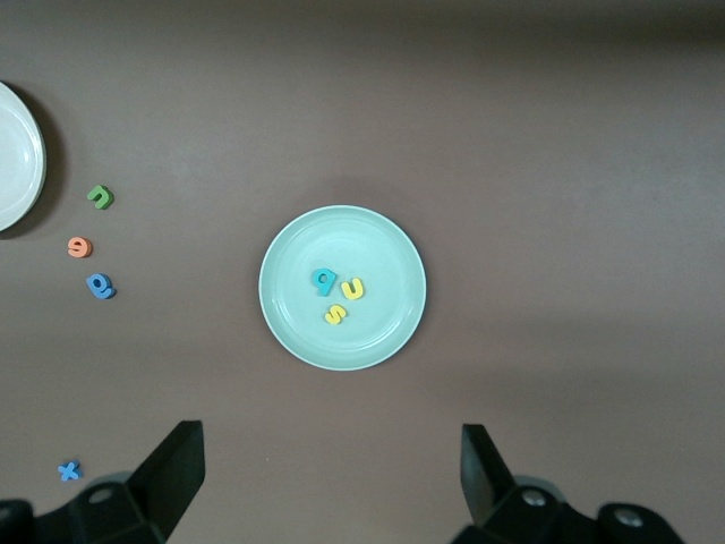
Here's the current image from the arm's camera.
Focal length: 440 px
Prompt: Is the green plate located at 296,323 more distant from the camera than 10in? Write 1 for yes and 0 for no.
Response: 1

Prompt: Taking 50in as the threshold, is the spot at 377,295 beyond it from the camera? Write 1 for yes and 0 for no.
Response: 0

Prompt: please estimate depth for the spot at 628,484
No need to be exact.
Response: 22in

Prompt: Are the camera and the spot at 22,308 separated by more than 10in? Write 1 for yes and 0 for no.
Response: 1

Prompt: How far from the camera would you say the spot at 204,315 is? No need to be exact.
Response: 22in

